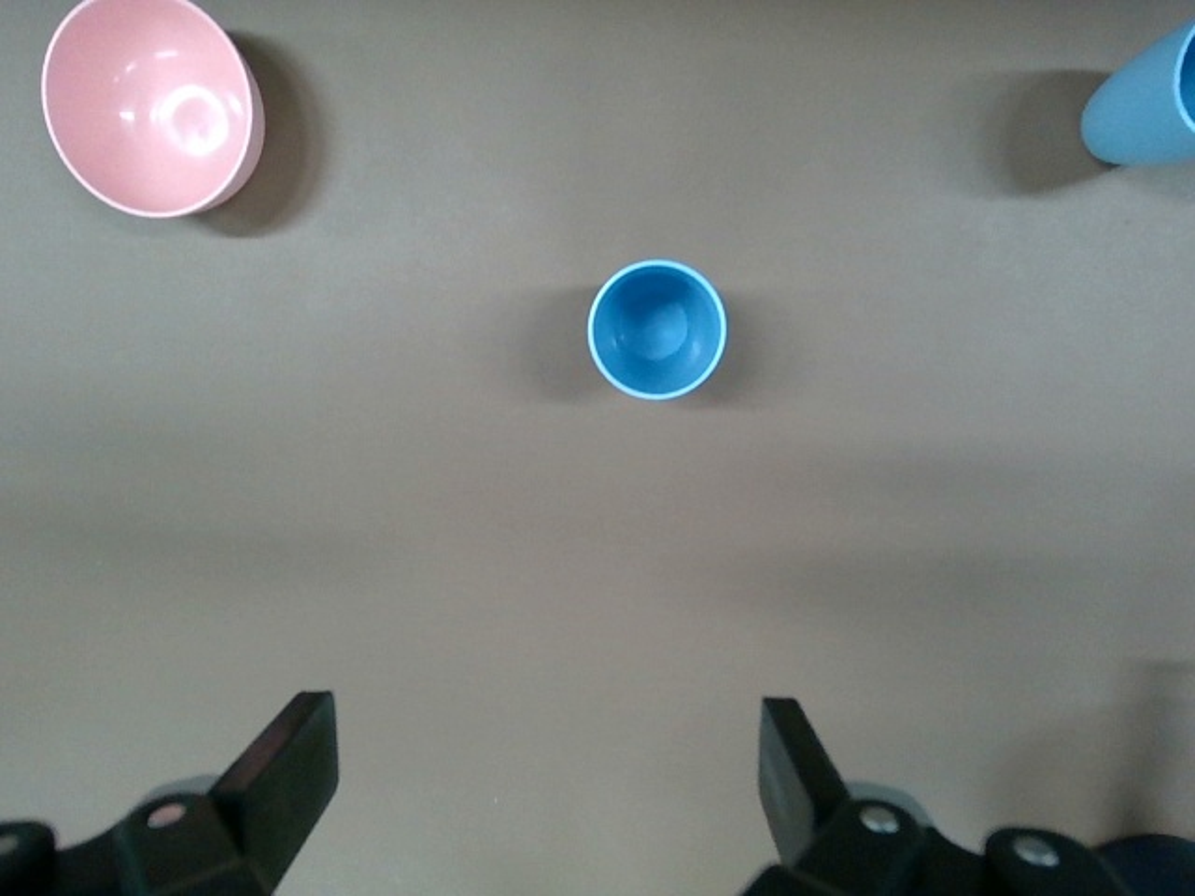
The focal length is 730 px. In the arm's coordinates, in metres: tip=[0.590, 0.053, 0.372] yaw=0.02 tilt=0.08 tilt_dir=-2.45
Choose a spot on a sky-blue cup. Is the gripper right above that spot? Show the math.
Sky-blue cup: at (658, 316)
Spot straight below the gripper: (614, 447)
Gap right in the image ≈ 0.032 m
Gap up in the image ≈ 0.094 m
Image right, in the arm's axes = (cos(yaw), sin(yaw)) = (cos(0.02), sin(0.02)) = (1.000, 0.020)
Image up, in the arm's axes = (-sin(yaw), cos(yaw)) = (-0.020, 1.000)
Move = gap right × image right + gap up × image up = 0.032 × (1.000, 0.020) + 0.094 × (-0.020, 1.000) = (0.030, 0.095) m
Goal = tip + move = (0.590, 0.053) + (0.030, 0.095) = (0.620, 0.148) m
Distance to move = √(0.030² + 0.095²) = 0.100 m
Lined up (within 0.02 m)? 0.100 ≥ 0.02, so no
